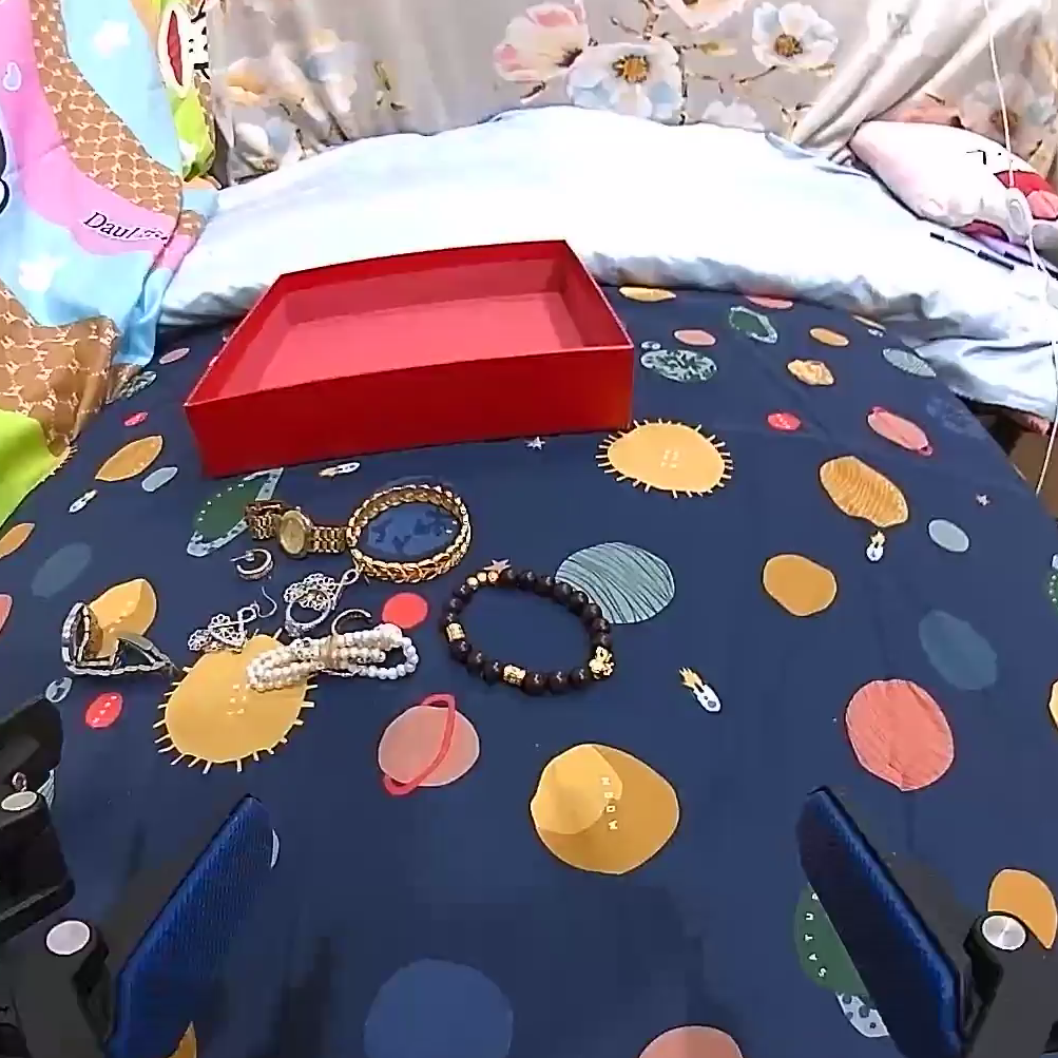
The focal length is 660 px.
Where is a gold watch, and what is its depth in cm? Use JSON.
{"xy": [277, 523], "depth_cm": 29.6}
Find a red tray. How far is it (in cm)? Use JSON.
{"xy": [500, 313], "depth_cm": 47.0}
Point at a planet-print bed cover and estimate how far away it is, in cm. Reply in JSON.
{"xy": [535, 1008], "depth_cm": 15.9}
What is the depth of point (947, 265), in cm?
58.7
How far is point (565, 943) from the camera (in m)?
0.172
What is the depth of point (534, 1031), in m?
0.154
